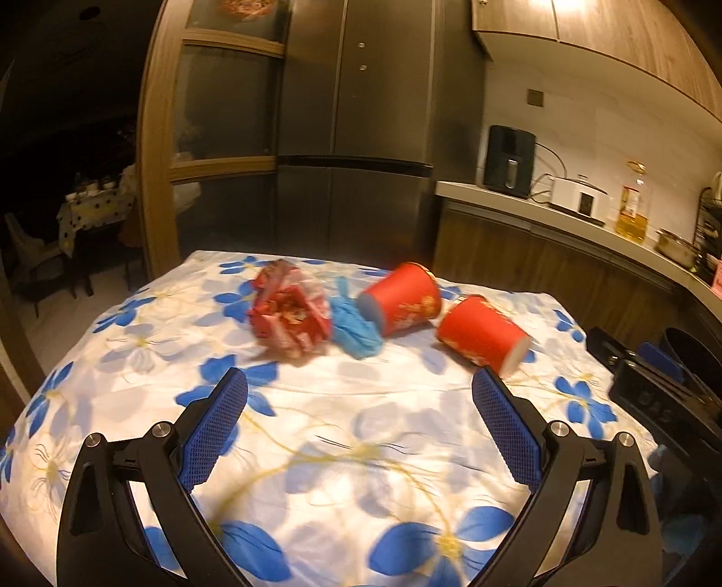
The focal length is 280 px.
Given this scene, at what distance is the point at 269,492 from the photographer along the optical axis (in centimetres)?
13.6

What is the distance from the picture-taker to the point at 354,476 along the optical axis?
0.157 m

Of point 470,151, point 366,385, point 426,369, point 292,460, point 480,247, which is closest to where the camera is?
point 292,460

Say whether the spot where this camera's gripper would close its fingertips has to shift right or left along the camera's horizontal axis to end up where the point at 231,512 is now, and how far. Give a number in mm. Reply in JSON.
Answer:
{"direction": "left", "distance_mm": 75}

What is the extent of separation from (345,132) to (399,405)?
0.921m

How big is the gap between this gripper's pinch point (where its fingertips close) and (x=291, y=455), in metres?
0.095

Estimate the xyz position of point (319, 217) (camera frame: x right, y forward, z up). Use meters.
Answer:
(-0.155, 1.059, 0.306)

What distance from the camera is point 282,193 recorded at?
1.149 metres

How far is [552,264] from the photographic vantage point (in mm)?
724

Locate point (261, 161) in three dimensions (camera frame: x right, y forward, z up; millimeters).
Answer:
(-440, 1106, 604)

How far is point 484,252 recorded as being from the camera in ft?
2.810

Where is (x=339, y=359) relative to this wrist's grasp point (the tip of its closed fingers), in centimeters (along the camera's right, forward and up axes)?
(-1.9, 13.7, -2.8)

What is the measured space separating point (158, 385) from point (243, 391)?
0.513 feet

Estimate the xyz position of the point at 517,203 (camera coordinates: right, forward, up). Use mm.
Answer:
(485, 725, 281)

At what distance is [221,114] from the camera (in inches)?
35.40

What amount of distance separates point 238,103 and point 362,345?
1243 mm

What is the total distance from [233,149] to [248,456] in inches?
49.49

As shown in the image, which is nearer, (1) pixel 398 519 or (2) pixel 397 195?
(1) pixel 398 519

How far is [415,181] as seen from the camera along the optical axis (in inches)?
30.86

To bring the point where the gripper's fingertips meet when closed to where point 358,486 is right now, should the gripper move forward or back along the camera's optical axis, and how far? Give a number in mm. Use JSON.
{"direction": "forward", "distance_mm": 20}

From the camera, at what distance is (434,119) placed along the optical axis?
2.329 ft

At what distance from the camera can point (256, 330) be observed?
0.236 metres

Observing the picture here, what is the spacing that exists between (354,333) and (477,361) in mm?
127

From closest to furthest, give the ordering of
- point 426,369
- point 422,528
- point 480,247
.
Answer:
point 422,528, point 426,369, point 480,247

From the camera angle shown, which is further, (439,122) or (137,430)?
(439,122)

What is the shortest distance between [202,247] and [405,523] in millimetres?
1250
